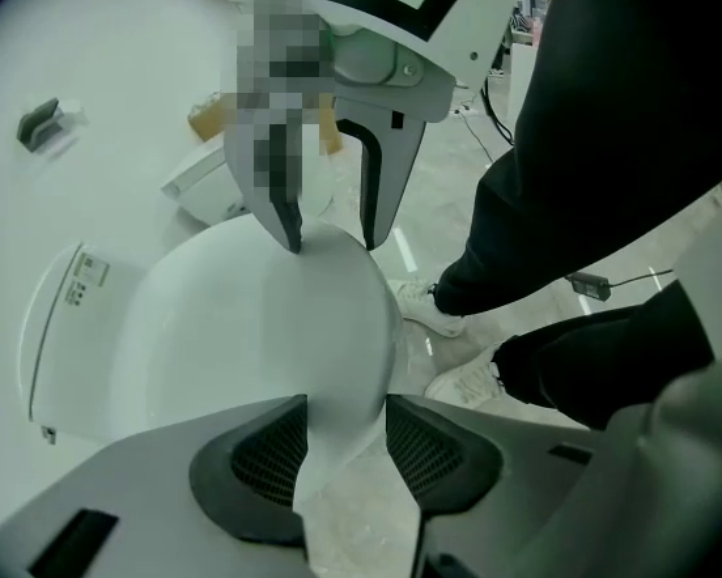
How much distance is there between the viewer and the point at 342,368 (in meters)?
0.118

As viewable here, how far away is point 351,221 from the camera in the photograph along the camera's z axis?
2.926ft

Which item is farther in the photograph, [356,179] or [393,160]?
[356,179]

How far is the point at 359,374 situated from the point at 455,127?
5.883 feet

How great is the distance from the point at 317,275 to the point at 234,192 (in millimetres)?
868

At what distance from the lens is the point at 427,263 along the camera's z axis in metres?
0.748

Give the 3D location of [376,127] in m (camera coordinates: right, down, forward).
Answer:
(0.010, -0.090, 0.094)

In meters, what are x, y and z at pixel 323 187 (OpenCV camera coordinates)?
(-0.163, -0.462, 0.837)

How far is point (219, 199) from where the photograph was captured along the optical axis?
2.357ft

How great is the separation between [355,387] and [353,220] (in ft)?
2.849

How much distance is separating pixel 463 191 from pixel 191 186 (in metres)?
1.258

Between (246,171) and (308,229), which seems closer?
(246,171)

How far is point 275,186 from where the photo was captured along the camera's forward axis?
0.111 meters

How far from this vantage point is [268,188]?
0.362 feet

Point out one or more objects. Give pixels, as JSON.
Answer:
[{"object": "lid", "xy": [254, 345]}]

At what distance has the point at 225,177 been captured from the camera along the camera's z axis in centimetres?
64.5

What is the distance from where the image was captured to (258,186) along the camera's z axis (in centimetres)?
10.7

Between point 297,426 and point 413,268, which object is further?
point 413,268
